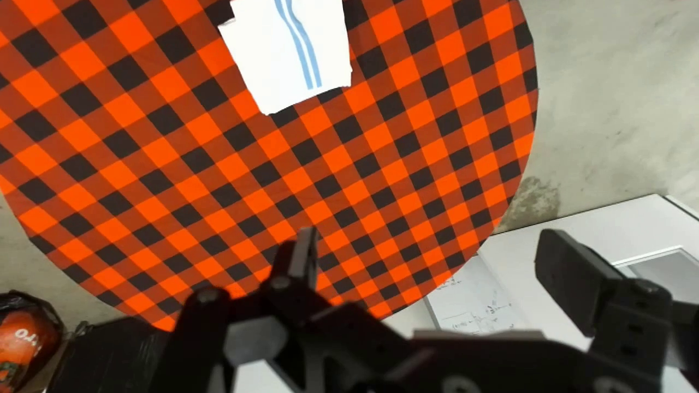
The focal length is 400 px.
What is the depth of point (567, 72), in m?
1.52
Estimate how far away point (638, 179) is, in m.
1.87
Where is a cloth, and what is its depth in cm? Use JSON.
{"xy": [295, 54], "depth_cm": 55.2}
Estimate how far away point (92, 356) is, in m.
1.66
